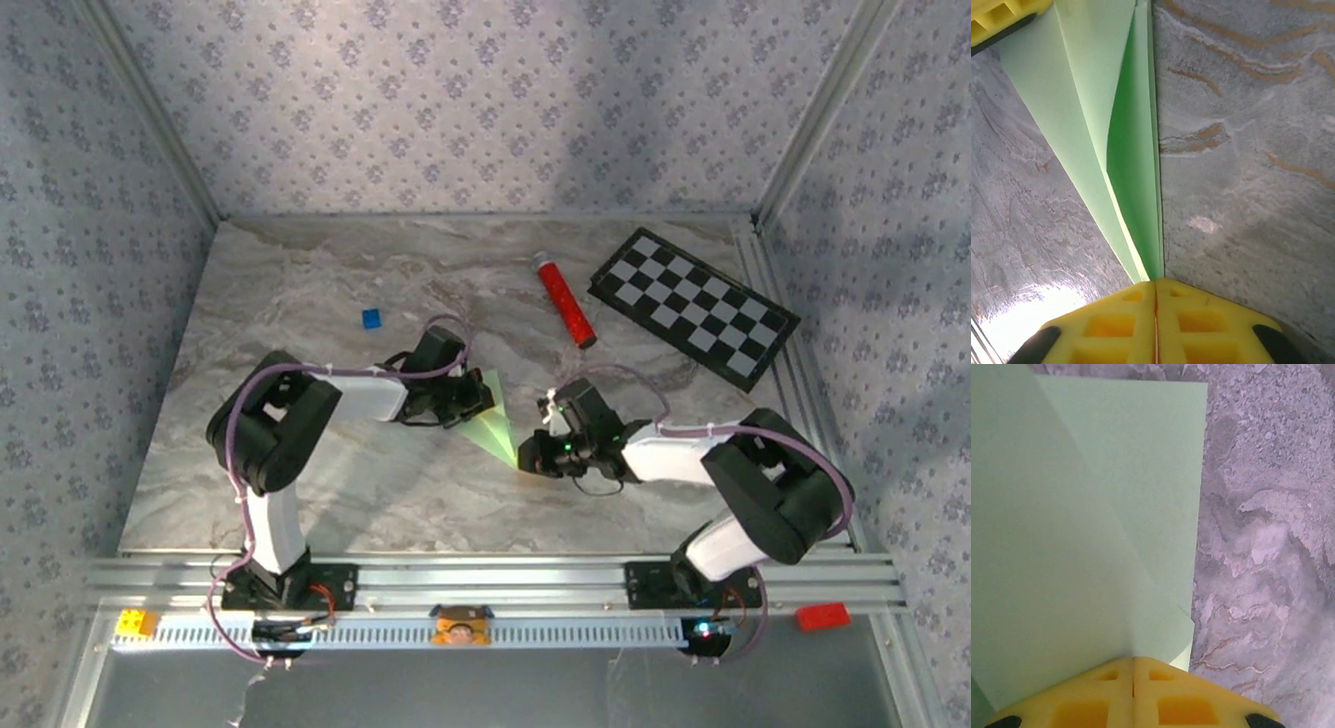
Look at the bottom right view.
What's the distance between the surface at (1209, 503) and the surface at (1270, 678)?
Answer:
11 centimeters.
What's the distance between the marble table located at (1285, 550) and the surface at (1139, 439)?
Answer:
9 centimeters.
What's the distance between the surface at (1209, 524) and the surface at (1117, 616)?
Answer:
4 centimeters.
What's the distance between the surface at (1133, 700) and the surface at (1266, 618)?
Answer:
9 centimeters.
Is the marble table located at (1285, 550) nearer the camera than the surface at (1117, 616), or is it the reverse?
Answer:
The surface at (1117, 616).
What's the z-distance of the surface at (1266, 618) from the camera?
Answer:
15 centimeters.
